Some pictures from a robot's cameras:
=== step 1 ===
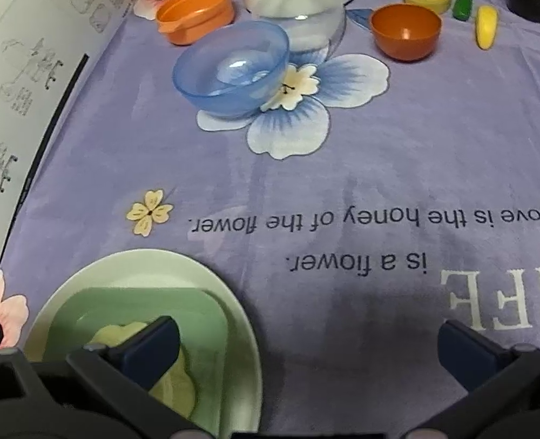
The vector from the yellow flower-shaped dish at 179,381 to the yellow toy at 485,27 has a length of 385 millimeters.
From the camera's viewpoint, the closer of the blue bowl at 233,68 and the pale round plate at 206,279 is the pale round plate.
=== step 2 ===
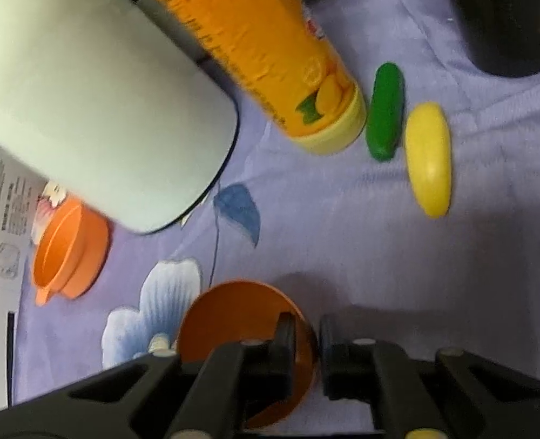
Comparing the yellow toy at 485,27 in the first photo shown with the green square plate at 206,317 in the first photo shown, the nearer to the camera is the green square plate.
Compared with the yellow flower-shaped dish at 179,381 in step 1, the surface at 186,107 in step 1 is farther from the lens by 155 millimeters.
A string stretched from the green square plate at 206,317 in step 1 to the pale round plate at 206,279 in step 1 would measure 23 millimeters.
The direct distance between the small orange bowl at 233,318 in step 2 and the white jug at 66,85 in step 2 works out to 169 millimeters.
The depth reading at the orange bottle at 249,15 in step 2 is 163 millimeters.
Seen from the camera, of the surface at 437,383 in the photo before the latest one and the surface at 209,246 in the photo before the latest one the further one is the surface at 209,246 in the photo before the latest one.
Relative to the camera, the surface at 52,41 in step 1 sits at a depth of 409 millimeters.
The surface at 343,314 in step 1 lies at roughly 225 millimeters from the camera.
